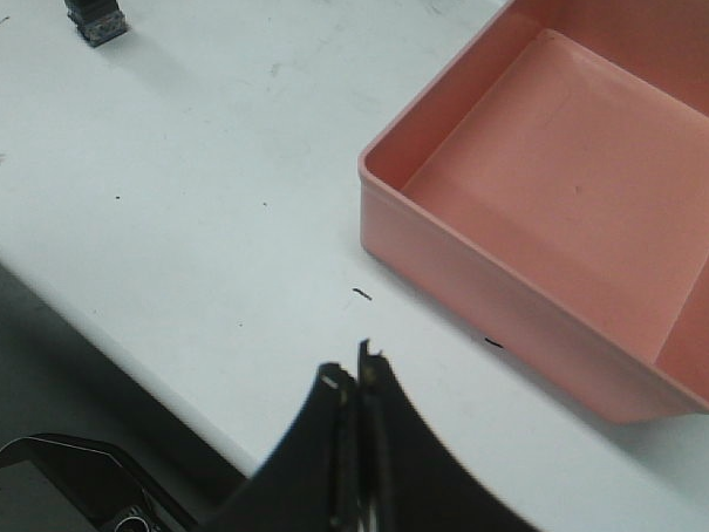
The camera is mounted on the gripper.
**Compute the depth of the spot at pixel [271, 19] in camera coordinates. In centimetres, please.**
51.3 cm.

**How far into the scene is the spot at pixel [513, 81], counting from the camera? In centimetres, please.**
50.3 cm.

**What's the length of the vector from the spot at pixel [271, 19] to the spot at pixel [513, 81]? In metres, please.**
0.222 m.

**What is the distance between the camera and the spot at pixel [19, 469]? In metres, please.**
0.806 m.

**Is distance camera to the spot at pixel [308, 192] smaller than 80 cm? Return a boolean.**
True

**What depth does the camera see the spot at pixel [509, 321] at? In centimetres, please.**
36.2 cm.

